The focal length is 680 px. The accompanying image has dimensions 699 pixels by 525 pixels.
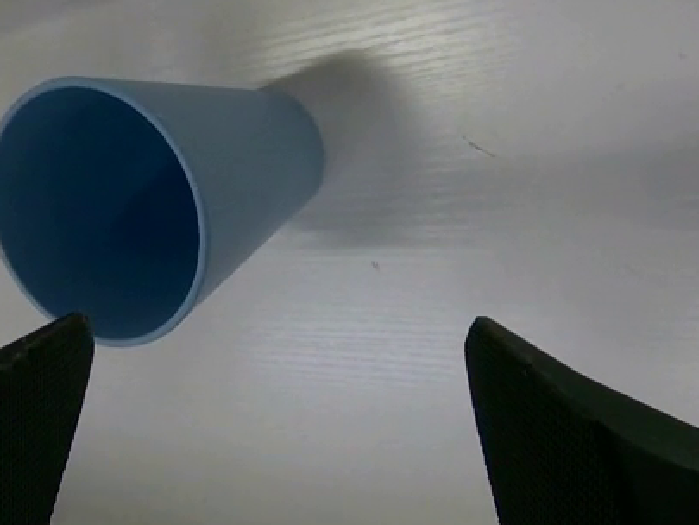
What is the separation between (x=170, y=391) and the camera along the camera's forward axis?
0.387 meters

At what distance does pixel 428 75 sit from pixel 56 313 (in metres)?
0.175

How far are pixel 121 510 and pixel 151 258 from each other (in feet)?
0.796

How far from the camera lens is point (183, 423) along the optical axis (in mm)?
390

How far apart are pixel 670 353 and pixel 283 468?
20.4 cm

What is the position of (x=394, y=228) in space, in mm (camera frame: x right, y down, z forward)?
(20, -16, 311)

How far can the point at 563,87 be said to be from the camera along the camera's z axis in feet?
0.885

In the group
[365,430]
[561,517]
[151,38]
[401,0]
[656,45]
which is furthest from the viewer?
[365,430]

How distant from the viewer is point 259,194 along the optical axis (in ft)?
0.777

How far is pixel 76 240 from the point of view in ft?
0.804

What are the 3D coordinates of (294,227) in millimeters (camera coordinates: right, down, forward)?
(-27, -17, 328)

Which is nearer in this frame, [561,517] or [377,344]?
[561,517]

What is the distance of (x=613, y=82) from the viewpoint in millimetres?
263

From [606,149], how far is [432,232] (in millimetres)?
79

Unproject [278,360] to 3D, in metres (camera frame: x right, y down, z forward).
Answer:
(-0.038, 0.051, 0.355)

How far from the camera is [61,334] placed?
0.418ft

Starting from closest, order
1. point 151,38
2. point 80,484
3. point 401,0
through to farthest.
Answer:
point 401,0, point 151,38, point 80,484

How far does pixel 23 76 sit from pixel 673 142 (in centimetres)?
32.1

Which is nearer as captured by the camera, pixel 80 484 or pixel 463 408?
pixel 463 408

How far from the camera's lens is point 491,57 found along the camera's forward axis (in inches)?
10.84

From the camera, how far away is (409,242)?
1.021 ft

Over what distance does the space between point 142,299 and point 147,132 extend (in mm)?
75

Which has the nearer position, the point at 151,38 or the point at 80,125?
the point at 80,125
